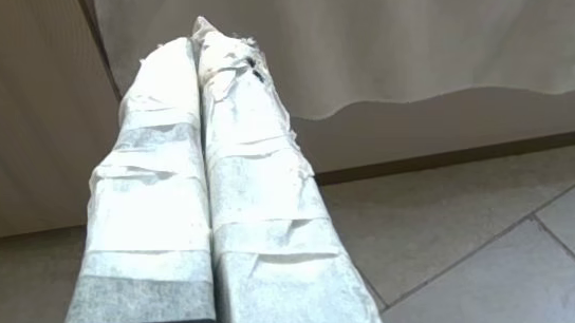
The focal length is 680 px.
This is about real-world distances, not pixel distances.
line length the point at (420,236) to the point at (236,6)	37.8 centimeters
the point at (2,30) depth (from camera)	41.5 centimeters
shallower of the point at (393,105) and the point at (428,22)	The point at (428,22)
